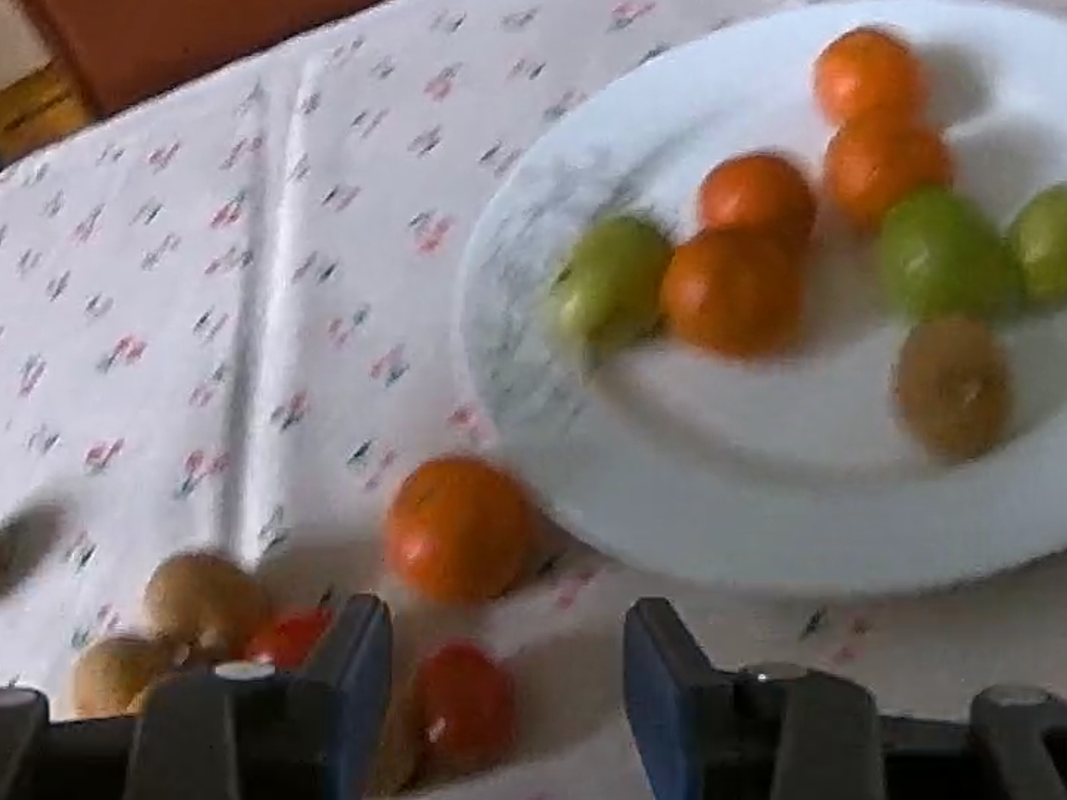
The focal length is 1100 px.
If the larger orange seen at (457, 528) stays put and the brownish round fruit seen at (950, 388) is nudged so they separate, which way is the brownish round fruit seen at (950, 388) nudged, left or right, as the camera sees it?
Right
If you extend the line from the brownish round fruit seen at (950, 388) through the larger orange seen at (457, 528) beyond the larger orange seen at (457, 528), does it keep heading right or left horizontally?
Left
Which one would leave more free room on a small plate if set down on it, the white plate seen at (778, 475) or the brownish round fruit seen at (950, 388)?
The brownish round fruit
If both were equally far from the lens, would the larger orange seen at (457, 528) block less of the view behind it than the white plate seen at (778, 475)?
Yes
